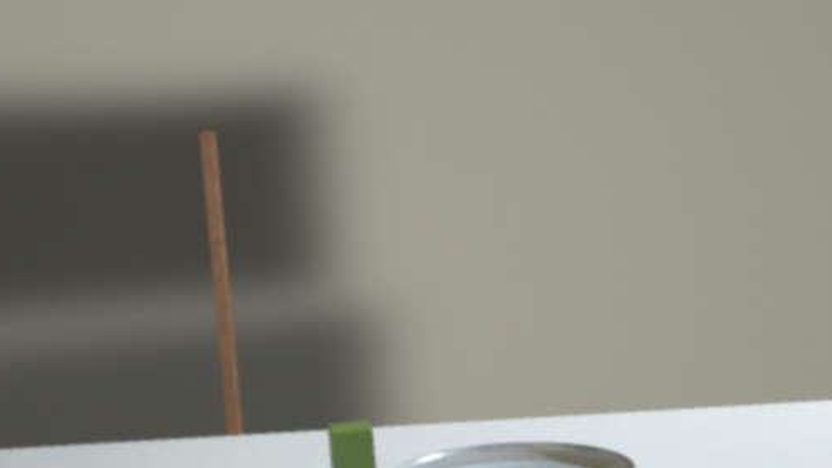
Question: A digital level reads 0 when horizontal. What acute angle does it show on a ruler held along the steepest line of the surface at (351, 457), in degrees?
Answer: 90

